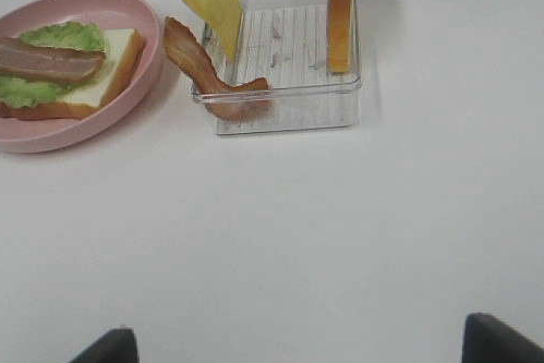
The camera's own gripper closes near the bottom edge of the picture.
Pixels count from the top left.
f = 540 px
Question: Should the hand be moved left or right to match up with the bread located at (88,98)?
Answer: Left

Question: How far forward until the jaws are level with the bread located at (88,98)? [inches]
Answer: 15 inches

